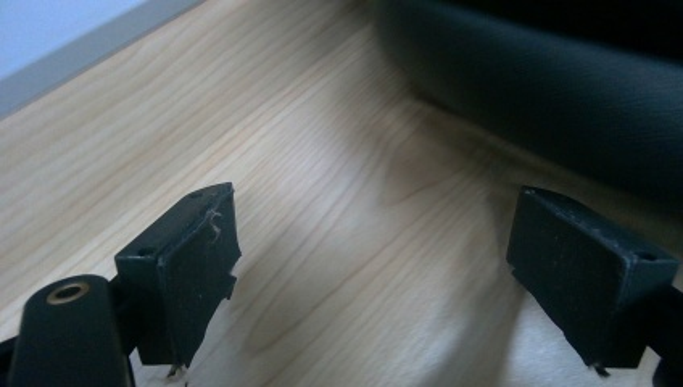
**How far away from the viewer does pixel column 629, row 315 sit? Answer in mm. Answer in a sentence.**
In camera coordinates, pixel column 629, row 315 has a depth of 63 mm.

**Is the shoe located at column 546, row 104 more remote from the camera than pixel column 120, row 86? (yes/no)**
No.

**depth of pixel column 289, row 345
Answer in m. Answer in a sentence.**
Pixel column 289, row 345 is at a depth of 0.09 m.

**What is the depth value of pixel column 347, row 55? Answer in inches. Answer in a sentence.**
The camera is separated from pixel column 347, row 55 by 6 in.

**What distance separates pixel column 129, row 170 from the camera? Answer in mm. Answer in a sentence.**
Relative to the camera, pixel column 129, row 170 sits at a depth of 125 mm.

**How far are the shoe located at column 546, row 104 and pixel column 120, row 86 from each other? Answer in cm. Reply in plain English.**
Straight-line distance, the shoe located at column 546, row 104 to pixel column 120, row 86: 16 cm.

